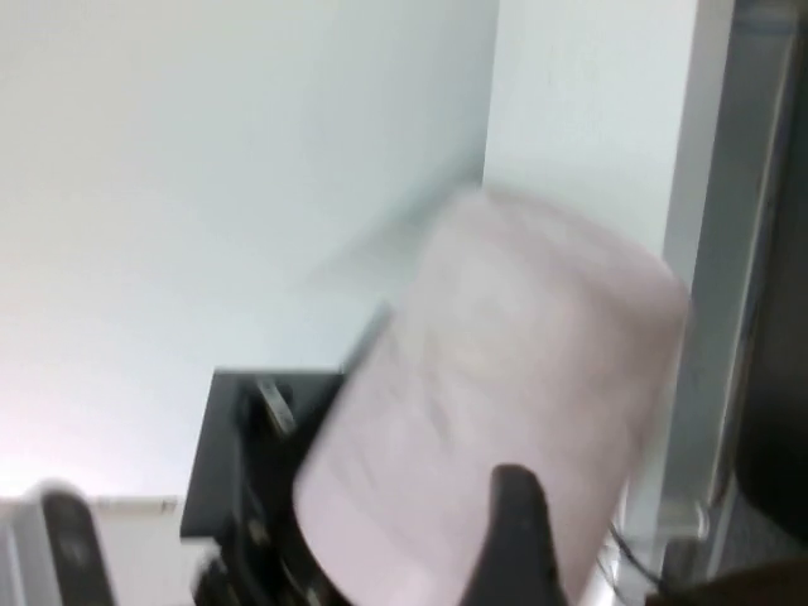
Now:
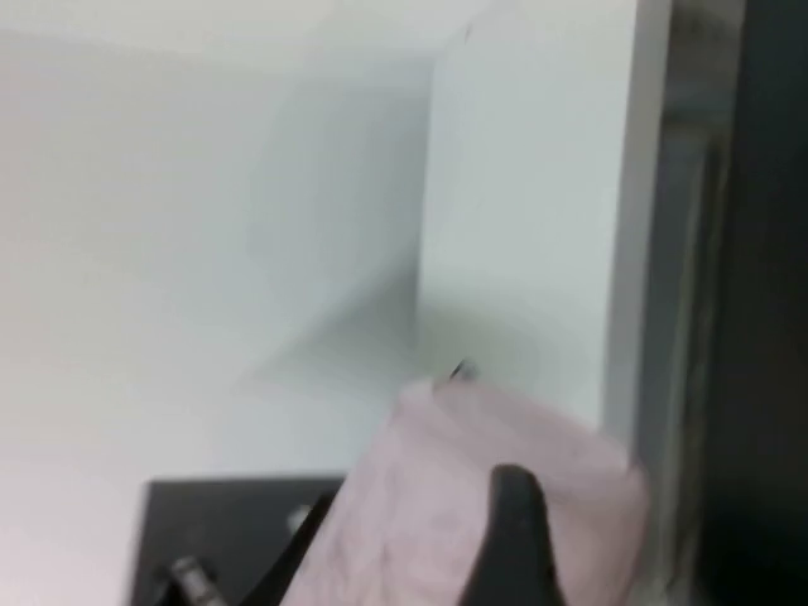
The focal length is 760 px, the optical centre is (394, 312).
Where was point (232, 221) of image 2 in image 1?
[298, 124]
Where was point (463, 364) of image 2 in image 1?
hidden
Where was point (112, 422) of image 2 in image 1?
[186, 317]
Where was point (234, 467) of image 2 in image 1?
[298, 365]
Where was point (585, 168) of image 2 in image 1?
[656, 63]
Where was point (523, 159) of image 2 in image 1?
[592, 57]
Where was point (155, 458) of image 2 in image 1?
[226, 353]
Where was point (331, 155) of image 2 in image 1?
[396, 58]
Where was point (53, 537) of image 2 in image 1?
[133, 422]
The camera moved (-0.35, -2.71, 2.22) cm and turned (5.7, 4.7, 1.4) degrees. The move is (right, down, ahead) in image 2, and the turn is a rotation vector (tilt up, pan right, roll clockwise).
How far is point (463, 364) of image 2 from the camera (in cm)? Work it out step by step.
Match in image 1: hidden, so can't triangulate
Depth ≈ 102.9 cm
